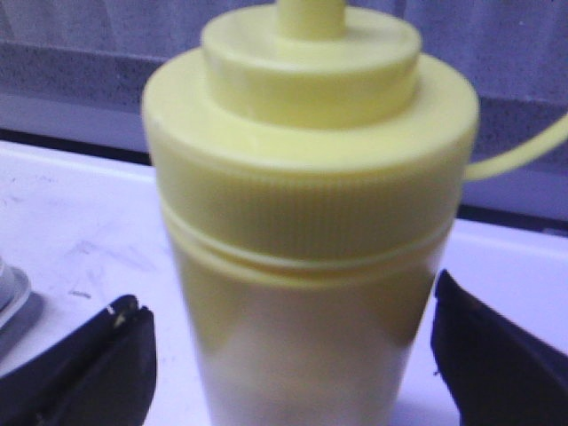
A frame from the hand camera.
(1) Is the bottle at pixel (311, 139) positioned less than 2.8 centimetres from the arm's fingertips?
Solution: no
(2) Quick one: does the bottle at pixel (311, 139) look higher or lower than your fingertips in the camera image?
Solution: higher
